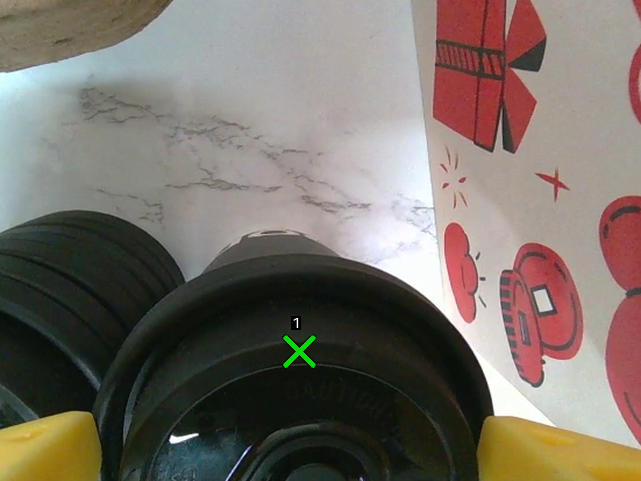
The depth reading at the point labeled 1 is 8 cm.
